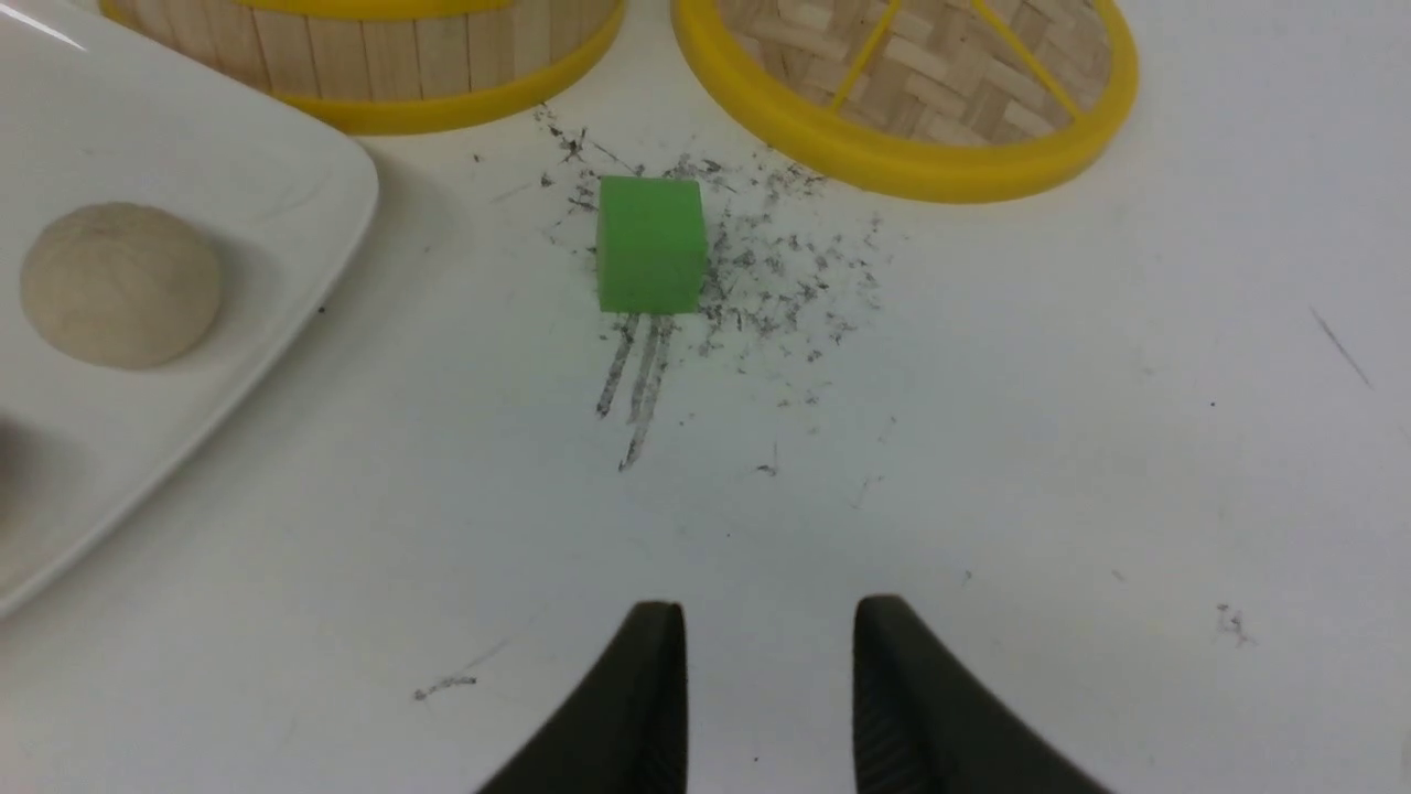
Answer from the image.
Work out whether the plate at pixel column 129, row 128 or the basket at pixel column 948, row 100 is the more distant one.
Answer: basket
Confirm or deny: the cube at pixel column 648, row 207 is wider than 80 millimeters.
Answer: nope
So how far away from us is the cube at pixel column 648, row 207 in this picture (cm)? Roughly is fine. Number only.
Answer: 34
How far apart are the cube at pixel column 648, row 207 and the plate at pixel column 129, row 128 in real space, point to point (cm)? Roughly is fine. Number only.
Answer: 19
